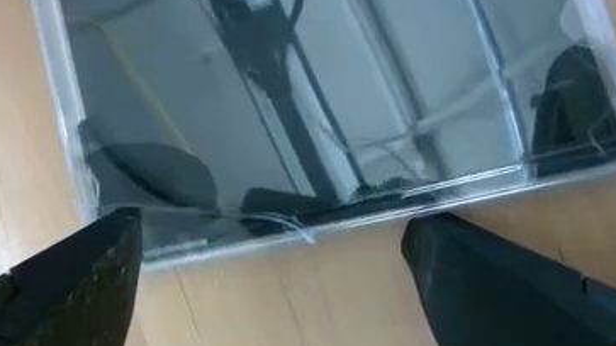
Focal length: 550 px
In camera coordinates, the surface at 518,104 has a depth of 9.9 cm.
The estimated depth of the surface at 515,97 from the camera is 9.9 cm.
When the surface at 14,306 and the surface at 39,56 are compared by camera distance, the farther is the surface at 39,56.
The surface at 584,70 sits 9.4 cm from the camera.
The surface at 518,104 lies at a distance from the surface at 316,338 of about 6.1 cm.
